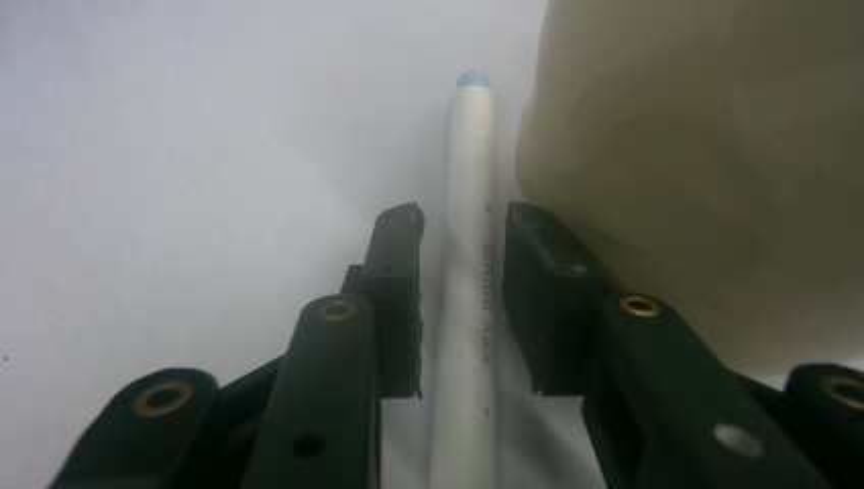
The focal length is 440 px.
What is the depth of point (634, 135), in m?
0.066
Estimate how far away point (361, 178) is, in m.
0.124
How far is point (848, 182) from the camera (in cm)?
5.2
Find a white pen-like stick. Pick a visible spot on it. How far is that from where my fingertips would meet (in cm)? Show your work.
Where the fingertips would meet: pixel (466, 278), depth ≈ 11.2 cm
White pen-like stick: pixel (463, 412), depth ≈ 7.9 cm
Forward = object depth − fingertip depth = 7.9 − 11.2 = -3.3 cm
Right of the fingertips ≈ -0.3 cm
Down from the fingertips ≈ 2.2 cm
Total distance = √(forward² + right² + down²) = √((-3.3)² + (-0.3)² + 2.2²) = 4.0 cm
